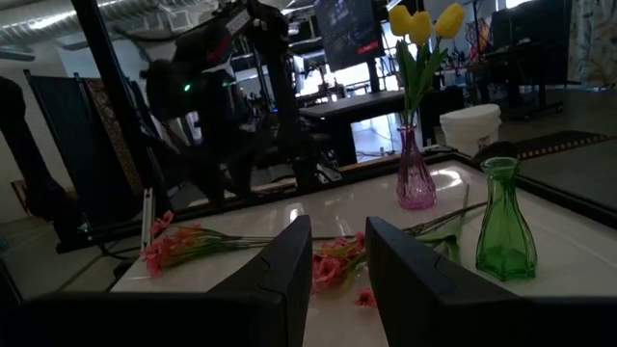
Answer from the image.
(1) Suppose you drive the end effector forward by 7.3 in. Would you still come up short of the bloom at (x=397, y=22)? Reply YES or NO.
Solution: YES
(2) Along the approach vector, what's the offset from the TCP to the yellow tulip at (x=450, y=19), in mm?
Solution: The yellow tulip at (x=450, y=19) is 390 mm ahead.
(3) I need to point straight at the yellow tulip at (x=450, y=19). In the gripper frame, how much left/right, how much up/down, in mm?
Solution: The alignment correction needed for the yellow tulip at (x=450, y=19) in the gripper frame is 187 mm to the right and 107 mm up.
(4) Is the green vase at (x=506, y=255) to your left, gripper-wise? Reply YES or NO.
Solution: NO
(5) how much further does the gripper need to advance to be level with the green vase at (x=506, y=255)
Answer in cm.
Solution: 19.3 cm from the fingertips.
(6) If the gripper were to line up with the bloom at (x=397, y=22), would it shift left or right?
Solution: Right, no doubt.
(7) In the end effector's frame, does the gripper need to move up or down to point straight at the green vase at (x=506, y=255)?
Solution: For pointing at the green vase at (x=506, y=255), the required vertical shift in the end effector's frame is down.
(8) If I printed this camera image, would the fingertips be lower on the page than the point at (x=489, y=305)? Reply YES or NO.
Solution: NO.
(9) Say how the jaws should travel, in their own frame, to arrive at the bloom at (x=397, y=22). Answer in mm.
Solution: The TCP reaches the bloom at (x=397, y=22) after a tool-frame translation of 119 mm to the right, 105 mm up and 415 mm forward.
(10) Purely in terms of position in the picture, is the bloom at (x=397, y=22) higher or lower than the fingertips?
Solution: In the picture, the bloom at (x=397, y=22) appears higher than the fingertips.
